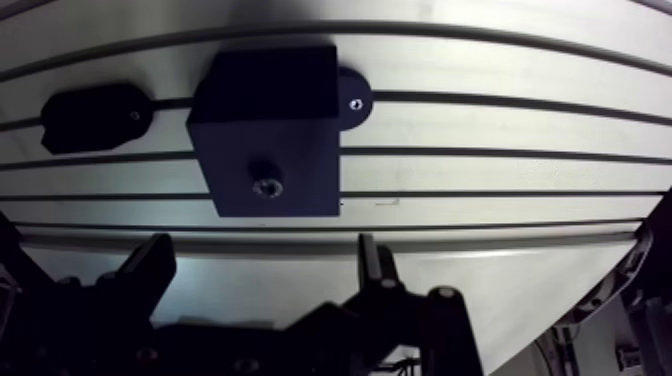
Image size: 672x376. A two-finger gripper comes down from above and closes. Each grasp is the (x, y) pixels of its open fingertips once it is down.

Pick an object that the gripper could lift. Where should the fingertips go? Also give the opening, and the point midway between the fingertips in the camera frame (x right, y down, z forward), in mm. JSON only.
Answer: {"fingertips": [[186, 105], [352, 128]], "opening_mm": 90, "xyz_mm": [-33, -43, 196]}

